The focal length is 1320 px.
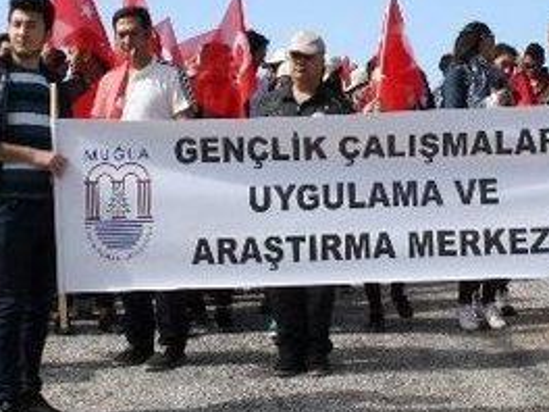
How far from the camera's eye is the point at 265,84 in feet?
32.2

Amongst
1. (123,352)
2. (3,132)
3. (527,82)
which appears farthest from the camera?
(527,82)

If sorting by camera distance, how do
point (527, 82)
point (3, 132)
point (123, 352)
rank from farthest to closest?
point (527, 82), point (123, 352), point (3, 132)

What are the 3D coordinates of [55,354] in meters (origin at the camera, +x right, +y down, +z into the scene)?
(-1.39, 0.94, 8.34)

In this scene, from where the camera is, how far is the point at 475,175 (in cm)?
715

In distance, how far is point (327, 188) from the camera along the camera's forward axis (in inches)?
280

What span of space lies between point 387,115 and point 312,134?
16.6 inches

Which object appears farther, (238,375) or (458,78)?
(458,78)

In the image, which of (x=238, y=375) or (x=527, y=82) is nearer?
(x=238, y=375)

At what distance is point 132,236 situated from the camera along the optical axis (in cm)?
696

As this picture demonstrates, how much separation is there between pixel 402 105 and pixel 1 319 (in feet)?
12.9

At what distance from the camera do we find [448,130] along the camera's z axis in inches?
282

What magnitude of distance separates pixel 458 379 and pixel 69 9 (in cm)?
467

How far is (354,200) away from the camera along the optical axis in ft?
23.3

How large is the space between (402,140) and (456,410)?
1.49 m

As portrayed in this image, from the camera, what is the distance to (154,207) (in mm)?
7009

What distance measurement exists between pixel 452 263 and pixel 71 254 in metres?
2.02

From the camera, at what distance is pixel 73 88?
9.17m

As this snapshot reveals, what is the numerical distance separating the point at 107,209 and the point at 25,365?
0.93 m

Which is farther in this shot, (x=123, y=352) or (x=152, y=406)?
(x=123, y=352)

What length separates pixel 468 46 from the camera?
941 cm

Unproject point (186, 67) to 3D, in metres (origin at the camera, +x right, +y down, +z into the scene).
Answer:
(-0.76, -1.18, 11.18)

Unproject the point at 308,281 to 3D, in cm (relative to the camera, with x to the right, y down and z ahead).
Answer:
(18, 40, 705)
